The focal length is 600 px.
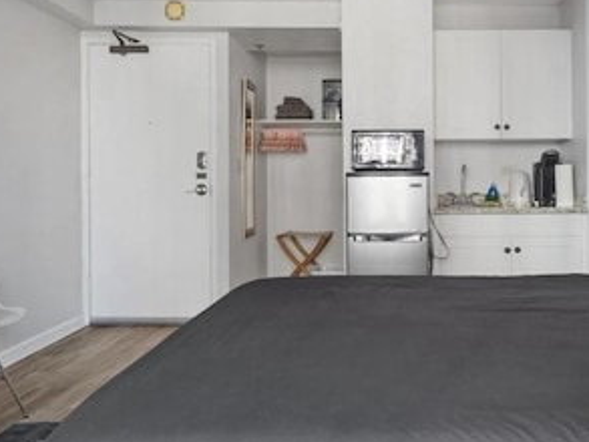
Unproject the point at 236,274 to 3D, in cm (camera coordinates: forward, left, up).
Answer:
(509, 44, -42)

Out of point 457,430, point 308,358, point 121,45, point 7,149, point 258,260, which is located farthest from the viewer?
point 258,260

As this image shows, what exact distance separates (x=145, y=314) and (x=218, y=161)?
4.38 ft

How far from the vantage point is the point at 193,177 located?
4.92 metres

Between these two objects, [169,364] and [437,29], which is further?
[437,29]

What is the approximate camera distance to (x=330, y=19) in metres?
4.53

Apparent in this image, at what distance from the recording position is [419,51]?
391cm

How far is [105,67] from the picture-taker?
4.93 m

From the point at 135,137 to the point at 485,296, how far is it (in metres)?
3.70

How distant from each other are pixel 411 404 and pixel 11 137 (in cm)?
367

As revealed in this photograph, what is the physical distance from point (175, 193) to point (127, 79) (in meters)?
0.98

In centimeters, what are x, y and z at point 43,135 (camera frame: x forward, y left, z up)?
(440, 168, 60)

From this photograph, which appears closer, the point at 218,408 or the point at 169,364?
the point at 218,408

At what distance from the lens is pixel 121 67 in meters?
4.91

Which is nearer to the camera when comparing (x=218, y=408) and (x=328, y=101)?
(x=218, y=408)

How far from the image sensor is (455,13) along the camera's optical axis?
4.60 meters

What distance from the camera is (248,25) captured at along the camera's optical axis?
4.60 meters

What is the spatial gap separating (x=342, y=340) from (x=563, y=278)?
108 centimetres

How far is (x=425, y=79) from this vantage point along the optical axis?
3926 millimetres

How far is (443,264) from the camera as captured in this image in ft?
13.3

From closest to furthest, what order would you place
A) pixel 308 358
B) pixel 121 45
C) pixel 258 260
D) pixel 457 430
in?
pixel 457 430 → pixel 308 358 → pixel 121 45 → pixel 258 260

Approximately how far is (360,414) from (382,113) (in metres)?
3.21

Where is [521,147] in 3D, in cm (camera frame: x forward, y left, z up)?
(460, -185, 59)
